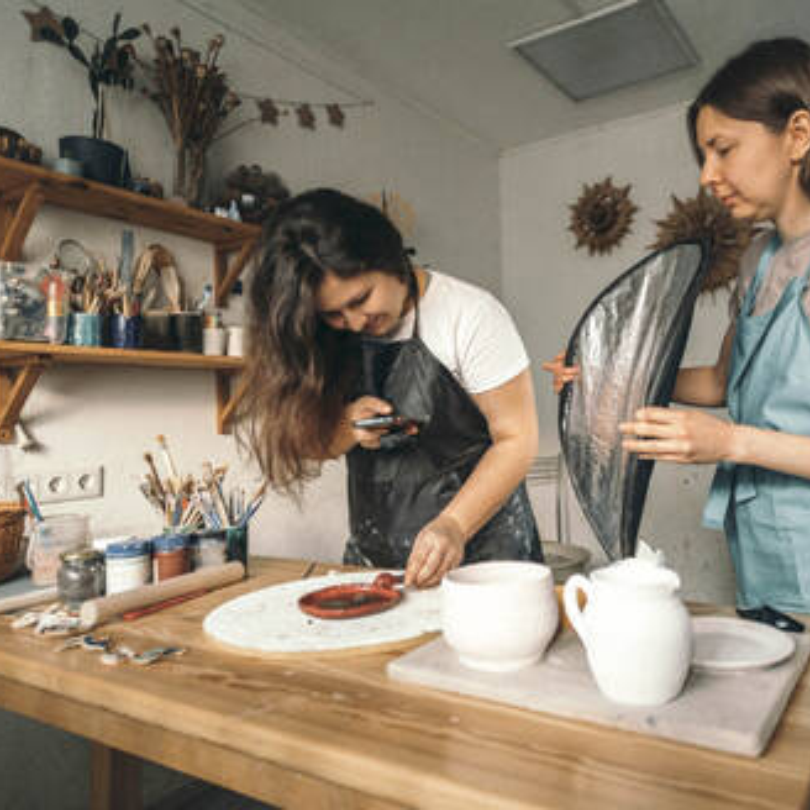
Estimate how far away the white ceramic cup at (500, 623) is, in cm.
66.0
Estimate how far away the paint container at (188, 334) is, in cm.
186.7
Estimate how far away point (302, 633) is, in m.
0.862
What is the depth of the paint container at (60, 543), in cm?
120.8
